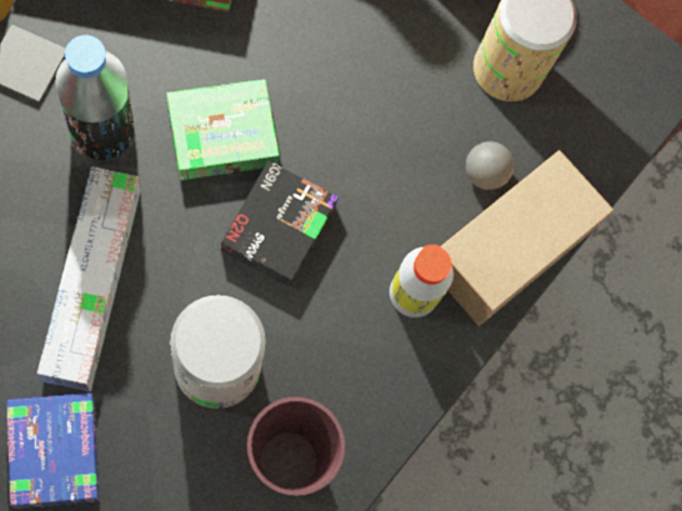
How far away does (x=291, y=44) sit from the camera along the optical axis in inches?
47.32

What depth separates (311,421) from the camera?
1050 mm

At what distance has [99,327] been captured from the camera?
3.522 feet

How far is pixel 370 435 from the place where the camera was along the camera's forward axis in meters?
1.11

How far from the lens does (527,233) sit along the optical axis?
1110 mm

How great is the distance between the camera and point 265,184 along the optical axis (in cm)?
113.5

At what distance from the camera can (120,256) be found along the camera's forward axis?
1.11m

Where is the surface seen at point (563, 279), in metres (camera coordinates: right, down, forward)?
(0.329, 0.035, 1.922)

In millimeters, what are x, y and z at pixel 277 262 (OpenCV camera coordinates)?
(-54, 6, 1117)

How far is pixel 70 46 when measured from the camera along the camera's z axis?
99.0 centimetres

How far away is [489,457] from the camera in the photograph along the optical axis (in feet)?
6.04
